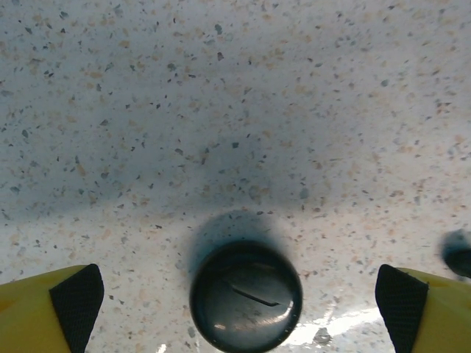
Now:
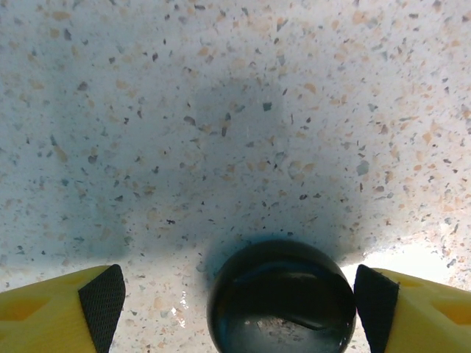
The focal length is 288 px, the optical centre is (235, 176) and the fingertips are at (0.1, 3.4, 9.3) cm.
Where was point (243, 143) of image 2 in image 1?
[217, 170]
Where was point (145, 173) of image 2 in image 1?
[142, 188]
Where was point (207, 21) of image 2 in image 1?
[196, 85]
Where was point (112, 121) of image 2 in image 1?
[123, 148]
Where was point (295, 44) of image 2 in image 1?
[256, 104]
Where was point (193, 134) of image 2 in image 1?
[181, 161]
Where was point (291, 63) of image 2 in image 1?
[253, 116]
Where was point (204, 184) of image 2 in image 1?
[186, 199]
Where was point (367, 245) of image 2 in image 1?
[308, 254]
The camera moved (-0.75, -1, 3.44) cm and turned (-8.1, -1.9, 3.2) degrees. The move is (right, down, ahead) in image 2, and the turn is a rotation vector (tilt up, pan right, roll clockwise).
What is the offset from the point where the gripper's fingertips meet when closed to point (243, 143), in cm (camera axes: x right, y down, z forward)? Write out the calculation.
Same point in image 1: (217, 170)
Lens distortion: small
With the camera's turn undone = (217, 170) rotated by (8.1, 1.9, -3.2) degrees = (225, 130)
Disparity in x = 225 − 243 = -18 px
Pixels from centre = 225 − 235 = -10 px
Depth = (focal length × move right − pixels from centre × move ahead) ÷ disparity = (288 × (-0.75) − (-10) × 3.44) ÷ (-18) = (-216 − (-34.4)) ÷ (-18) = -181.6 ÷ (-18) = 10.1 cm
Right of the camera = (x − centre x) × depth ÷ focal length = (243 − 235) × 10.1 ÷ 288 = 0.3 cm
Down from the camera = (y − centre y) × depth ÷ focal length = (143 − 176) × 10.1 ÷ 288 = -1.2 cm
Offset = (right, down, depth) − fingertips = (0.3, -1.2, 10.1) − (0.1, 3.4, 9.3) = (0.2, -4.6, 0.8) cm
Would closing now pinch that exact spot? no
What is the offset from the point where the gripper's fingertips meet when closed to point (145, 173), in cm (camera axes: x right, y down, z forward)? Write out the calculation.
Same point in image 1: (142, 188)
Lens distortion: small
With the camera's turn undone = (142, 188) rotated by (8.1, 1.9, -3.2) degrees = (152, 152)
Disparity in y = 152 − 173 = -21 px
Pixels from centre = 152 − 176 = -24 px
Depth = (focal length × move down − pixels from centre × move ahead) ÷ disparity = (288 × (-1) − (-24) × 3.44) ÷ (-21) = (-288 − (-82.56)) ÷ (-21) = -205.44 ÷ (-21) = 9.8 cm
Right of the camera = (x − centre x) × depth ÷ focal length = (145 − 235) × 9.8 ÷ 288 = -3.1 cm
Down from the camera = (y − centre y) × depth ÷ focal length = (173 − 176) × 9.8 ÷ 288 = -0.1 cm
Offset = (right, down, depth) − fingertips = (-3.1, -0.1, 9.8) − (0.1, 3.4, 9.3) = (-3.2, -3.5, 0.5) cm
Would closing now pinch that exact spot? no
